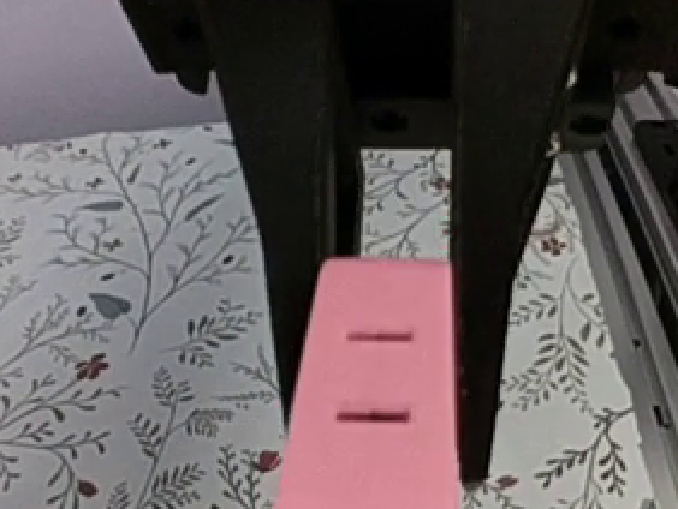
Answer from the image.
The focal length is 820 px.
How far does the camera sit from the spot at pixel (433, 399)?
It's about 3.1 inches away.
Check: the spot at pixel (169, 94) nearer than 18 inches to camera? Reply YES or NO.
NO
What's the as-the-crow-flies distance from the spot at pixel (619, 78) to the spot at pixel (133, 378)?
Roughly 11.6 inches.
